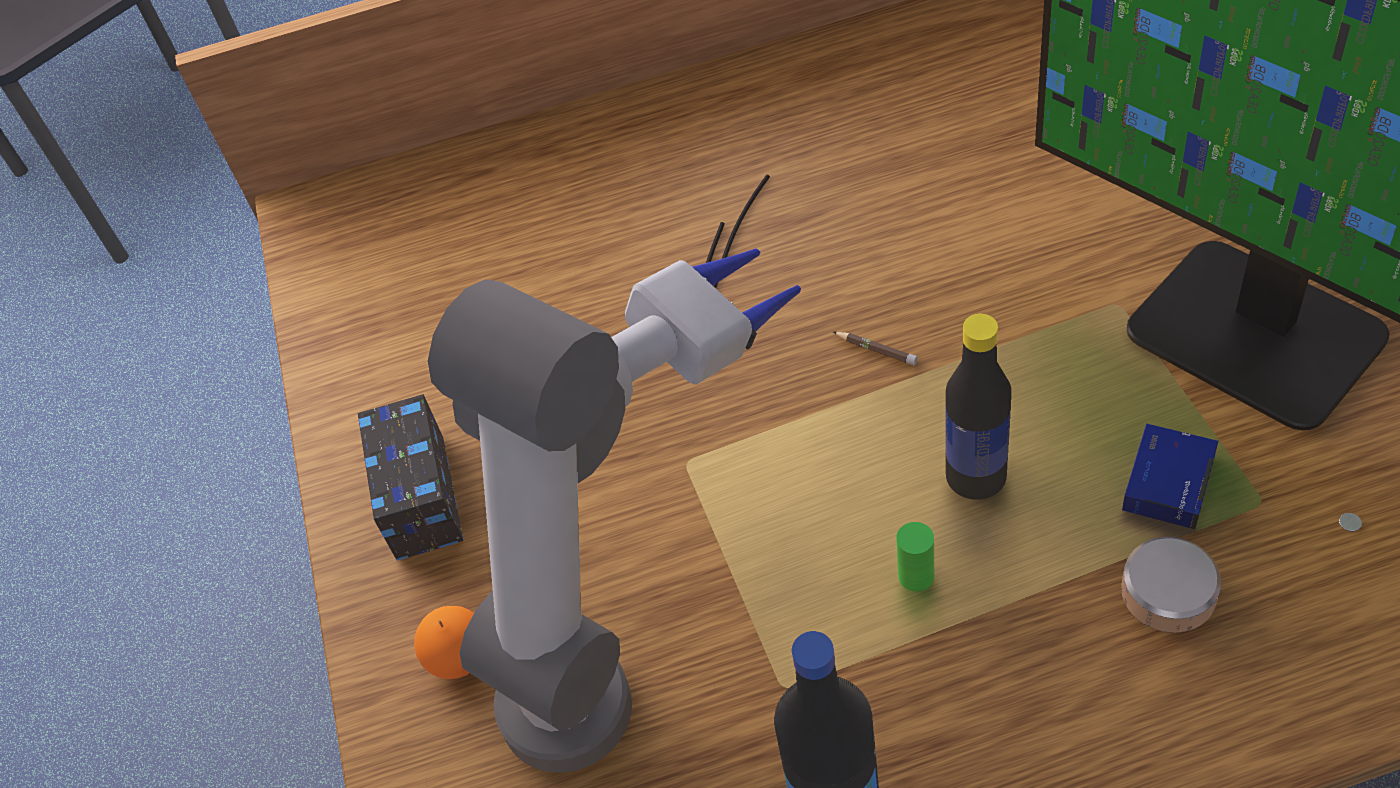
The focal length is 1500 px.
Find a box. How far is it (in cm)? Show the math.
Pixel: (1170, 476)
Edge pixels: (1134, 466), (1206, 485)
Apparent size = sqrt((1206 - 1134)^2 + (485 - 466)^2) = 74 px
Actual size: about 6.8 cm
Depth = focal length * actual size / apparent size = 1500 * 6.8 / 74 = 137.8 cm
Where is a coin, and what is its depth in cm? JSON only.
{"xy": [1350, 522], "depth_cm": 140.8}
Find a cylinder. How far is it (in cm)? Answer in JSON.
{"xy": [915, 556], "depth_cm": 137.4}
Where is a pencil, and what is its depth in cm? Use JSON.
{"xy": [878, 348], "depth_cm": 159.6}
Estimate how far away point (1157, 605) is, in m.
1.346
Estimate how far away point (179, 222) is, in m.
2.830
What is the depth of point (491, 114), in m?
1.893
